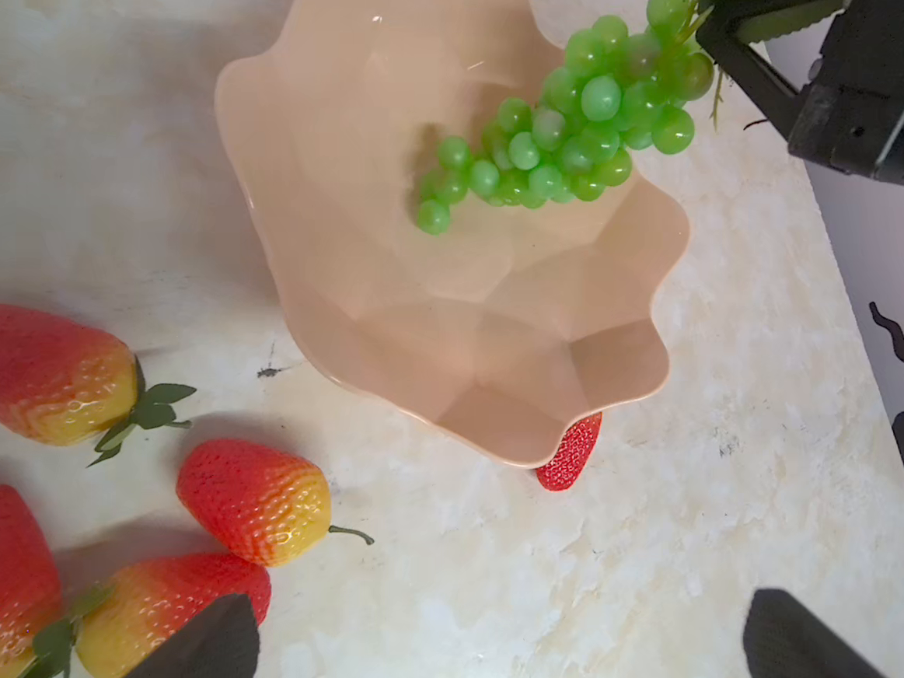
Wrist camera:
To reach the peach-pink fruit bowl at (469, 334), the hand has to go left.
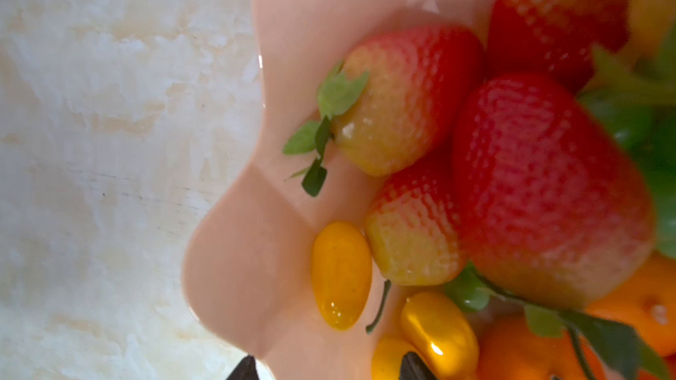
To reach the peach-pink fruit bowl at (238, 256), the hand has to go left.
